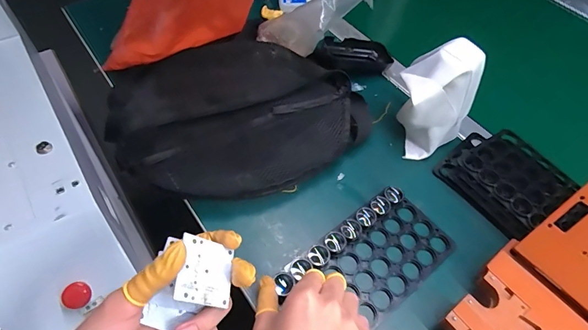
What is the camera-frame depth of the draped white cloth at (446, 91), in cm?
45.3
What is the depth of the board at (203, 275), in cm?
25.7
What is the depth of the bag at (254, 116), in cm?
47.0
